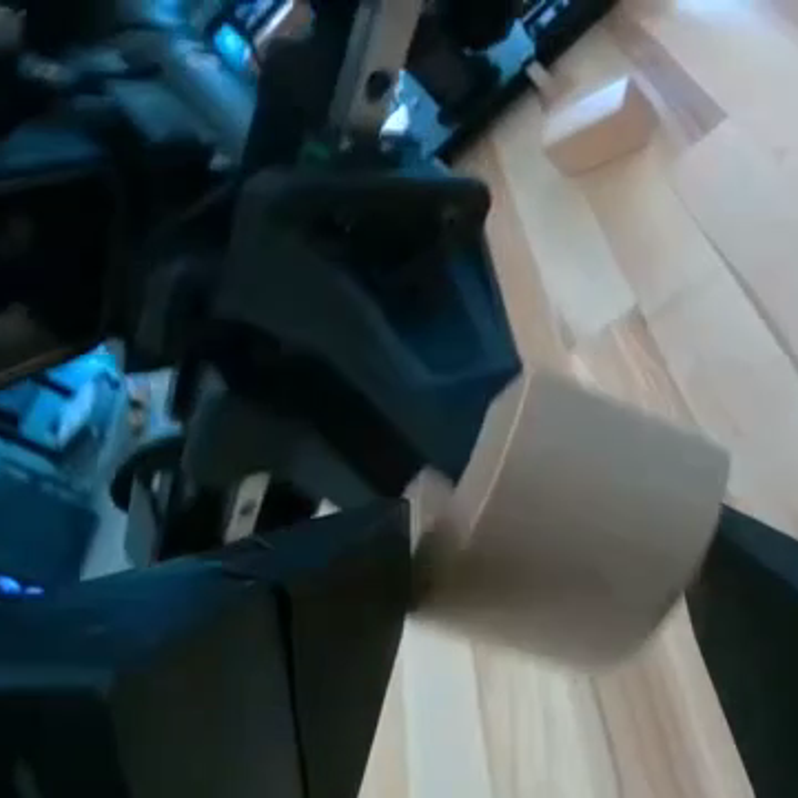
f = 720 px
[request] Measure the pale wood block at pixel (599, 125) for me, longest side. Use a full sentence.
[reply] The real-world length of the pale wood block at pixel (599, 125) comes to approximately 66 mm.
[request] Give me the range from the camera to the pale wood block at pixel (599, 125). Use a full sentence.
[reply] The distance from the camera to the pale wood block at pixel (599, 125) is 419 mm.
